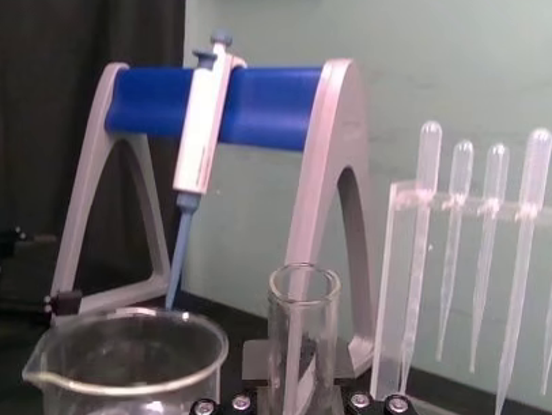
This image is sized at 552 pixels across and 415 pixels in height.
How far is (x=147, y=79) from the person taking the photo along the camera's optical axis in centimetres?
52.2

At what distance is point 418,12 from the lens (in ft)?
2.48

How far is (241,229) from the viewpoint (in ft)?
3.25

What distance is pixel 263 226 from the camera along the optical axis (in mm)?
963

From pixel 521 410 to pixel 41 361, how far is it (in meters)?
0.39

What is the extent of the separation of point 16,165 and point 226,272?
1.370ft

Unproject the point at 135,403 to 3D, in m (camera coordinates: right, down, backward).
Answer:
(-0.060, 0.083, -0.229)

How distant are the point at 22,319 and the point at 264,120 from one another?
23.3cm

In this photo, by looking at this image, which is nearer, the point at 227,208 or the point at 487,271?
the point at 487,271

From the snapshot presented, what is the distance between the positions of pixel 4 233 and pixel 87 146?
0.15 m

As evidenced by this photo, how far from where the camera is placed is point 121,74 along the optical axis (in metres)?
0.55

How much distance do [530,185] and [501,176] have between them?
0.02 metres

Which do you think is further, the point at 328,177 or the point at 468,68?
the point at 468,68

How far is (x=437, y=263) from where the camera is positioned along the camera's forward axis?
0.80m

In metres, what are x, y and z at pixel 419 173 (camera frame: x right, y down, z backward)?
(0.101, -0.024, -0.382)

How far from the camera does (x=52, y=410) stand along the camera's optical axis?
0.780 ft

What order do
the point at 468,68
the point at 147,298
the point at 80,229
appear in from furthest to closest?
the point at 468,68, the point at 147,298, the point at 80,229

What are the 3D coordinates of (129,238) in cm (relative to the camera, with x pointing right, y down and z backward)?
(-27.0, 5.7, -98.2)

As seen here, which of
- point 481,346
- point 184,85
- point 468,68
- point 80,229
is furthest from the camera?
point 481,346

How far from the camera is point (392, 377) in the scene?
1.359 ft

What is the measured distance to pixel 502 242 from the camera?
73.9cm

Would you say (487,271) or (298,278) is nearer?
(298,278)

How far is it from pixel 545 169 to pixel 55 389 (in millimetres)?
301
